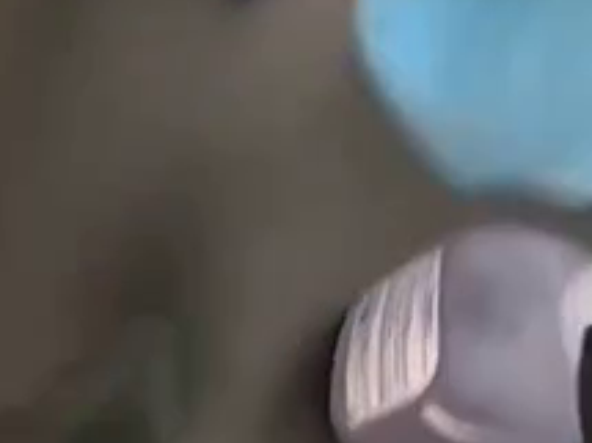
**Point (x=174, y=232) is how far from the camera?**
46.6 centimeters, roughly.

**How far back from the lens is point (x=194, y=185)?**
Estimated at 47.8 centimeters.

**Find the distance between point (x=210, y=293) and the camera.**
About 46.0 centimeters.

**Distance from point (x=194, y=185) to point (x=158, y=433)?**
roughly 38.7 centimeters

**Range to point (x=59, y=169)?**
That's 45.7 centimeters.

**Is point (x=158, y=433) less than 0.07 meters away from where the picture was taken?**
no

